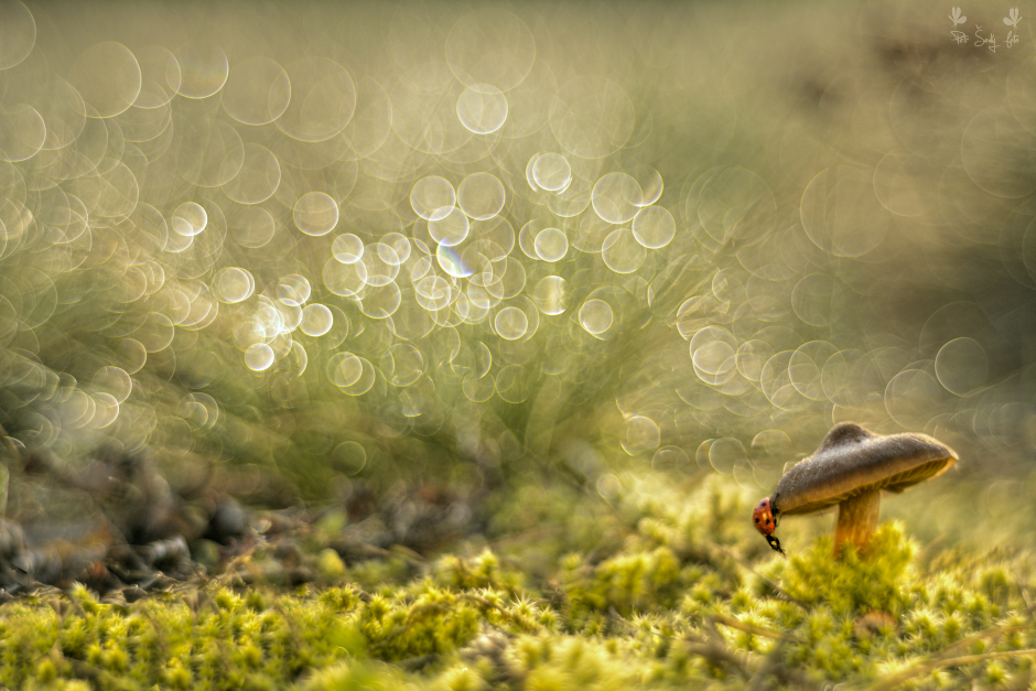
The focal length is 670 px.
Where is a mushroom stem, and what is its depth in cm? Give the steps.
Pixel: (858, 519)
Edge pixels: (837, 555), (873, 489)
Apparent size = √((873 − 837)² + (555 − 489)²) = 75 px
True size ≈ 1.2 cm
Distance from the camera = focal length × true size ÷ apparent size = 670 × 1.2 ÷ 75 = 10.7 cm
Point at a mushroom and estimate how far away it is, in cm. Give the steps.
Pixel: (852, 479)
Edge pixels: (755, 519), (945, 444)
Apparent size = √((945 − 755)² + (519 − 444)²) = 204 px
True size ≈ 2.9 cm
Distance from the camera = focal length × true size ÷ apparent size = 670 × 2.9 ÷ 204 = 9.5 cm
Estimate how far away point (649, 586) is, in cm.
12.1
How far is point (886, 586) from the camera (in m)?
0.102
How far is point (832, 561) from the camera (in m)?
0.107
